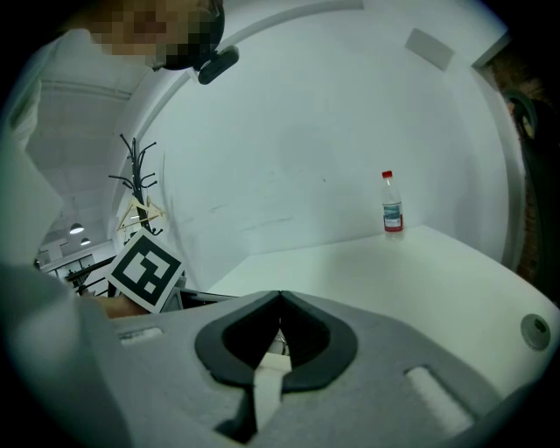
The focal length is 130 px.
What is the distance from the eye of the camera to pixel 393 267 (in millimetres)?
259

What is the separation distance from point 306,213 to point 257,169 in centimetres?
29.6

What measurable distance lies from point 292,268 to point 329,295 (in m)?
0.179

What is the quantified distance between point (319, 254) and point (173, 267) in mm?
446

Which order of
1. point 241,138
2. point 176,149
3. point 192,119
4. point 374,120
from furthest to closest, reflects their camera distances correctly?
point 176,149 → point 192,119 → point 241,138 → point 374,120

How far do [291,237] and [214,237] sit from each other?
0.471 m

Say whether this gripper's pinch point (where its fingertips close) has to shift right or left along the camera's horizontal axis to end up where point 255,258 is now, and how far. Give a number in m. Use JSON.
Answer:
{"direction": "left", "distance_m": 0.112}

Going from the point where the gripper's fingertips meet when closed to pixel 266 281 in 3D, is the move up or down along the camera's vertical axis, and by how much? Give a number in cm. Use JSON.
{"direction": "down", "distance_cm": 12.8}

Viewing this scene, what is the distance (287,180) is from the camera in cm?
53.3

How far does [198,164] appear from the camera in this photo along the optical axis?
680 millimetres

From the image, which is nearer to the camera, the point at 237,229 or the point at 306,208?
the point at 306,208

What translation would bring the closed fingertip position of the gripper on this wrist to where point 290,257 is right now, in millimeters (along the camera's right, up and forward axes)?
(49, -82, 403)

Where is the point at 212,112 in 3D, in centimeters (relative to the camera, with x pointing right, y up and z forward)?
(-39.5, 64.8, 58.1)

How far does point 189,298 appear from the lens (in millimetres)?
111

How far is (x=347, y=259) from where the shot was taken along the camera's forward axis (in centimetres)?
37.3

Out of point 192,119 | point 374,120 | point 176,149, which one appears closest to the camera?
point 374,120

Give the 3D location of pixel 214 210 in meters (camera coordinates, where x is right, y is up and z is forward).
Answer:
(-0.368, 0.075, 0.697)

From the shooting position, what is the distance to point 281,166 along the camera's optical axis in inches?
20.82

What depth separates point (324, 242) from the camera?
53.3 cm

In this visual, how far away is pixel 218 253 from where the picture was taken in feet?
2.480

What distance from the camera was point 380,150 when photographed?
1.277 ft

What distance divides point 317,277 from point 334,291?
0.077 meters

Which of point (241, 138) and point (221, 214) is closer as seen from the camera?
point (241, 138)

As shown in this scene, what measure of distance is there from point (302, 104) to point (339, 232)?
0.561 meters

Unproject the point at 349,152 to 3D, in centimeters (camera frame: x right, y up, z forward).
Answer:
(26.3, 27.0, 43.2)

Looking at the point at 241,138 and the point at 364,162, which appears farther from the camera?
the point at 241,138

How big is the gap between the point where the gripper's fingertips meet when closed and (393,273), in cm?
30.8
